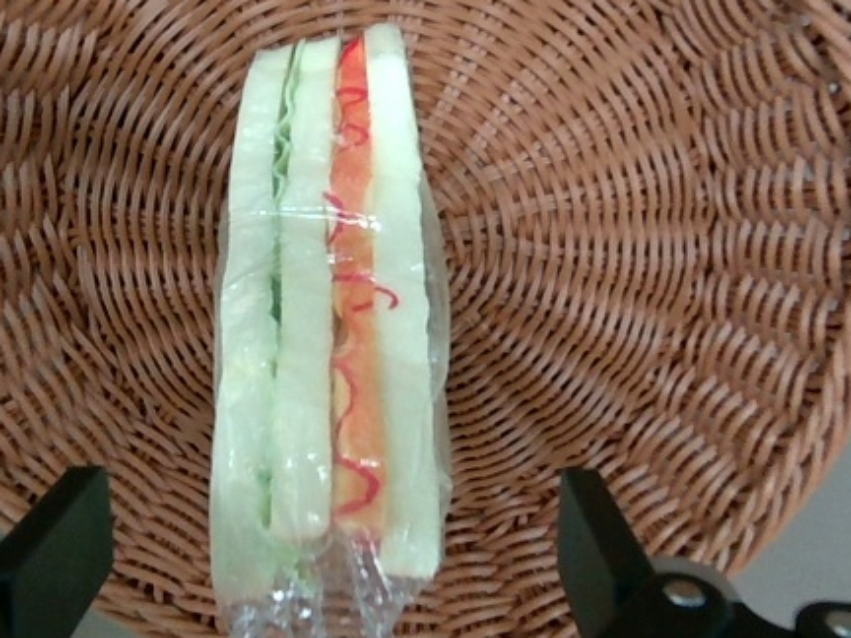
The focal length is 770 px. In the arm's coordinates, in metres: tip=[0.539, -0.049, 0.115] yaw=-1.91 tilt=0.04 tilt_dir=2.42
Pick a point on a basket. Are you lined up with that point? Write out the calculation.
Basket: pixel (647, 148)
Where the gripper would land: (340, 481)
Error right in the picture: about 0.092 m
Error up in the picture: about 0.062 m
Picture right, in the arm's axes = (cos(yaw), sin(yaw)) = (cos(-1.91), sin(-1.91)) = (-0.333, -0.943)
Picture up, in the arm's axes = (-sin(yaw), cos(yaw)) = (0.943, -0.333)
Move = error right * picture right + error up * picture up = 0.092 * (-0.333, -0.943) + 0.062 * (0.943, -0.333) = (0.028, -0.107) m
Target = tip + move = (0.539, -0.049) + (0.028, -0.107) = (0.567, -0.156) m
Distance to move = sqrt(0.028^2 + (-0.107)^2) = 0.111 m
Lined up (within 0.02 m)? 0.111 >= 0.02, so no
